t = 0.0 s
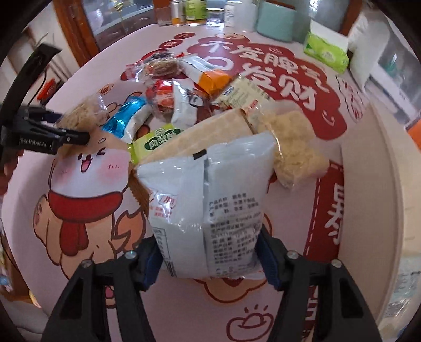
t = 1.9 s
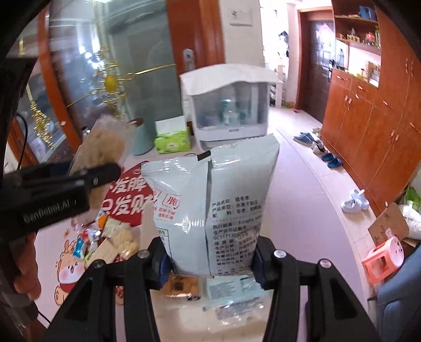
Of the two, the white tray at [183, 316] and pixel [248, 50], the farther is pixel [248, 50].
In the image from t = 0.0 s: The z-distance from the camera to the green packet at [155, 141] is 146 millimetres.
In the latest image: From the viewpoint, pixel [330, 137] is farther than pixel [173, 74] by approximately 1040 millimetres.
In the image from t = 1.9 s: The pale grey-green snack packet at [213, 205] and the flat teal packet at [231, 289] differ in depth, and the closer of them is the pale grey-green snack packet.
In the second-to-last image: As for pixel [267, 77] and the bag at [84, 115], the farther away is pixel [267, 77].
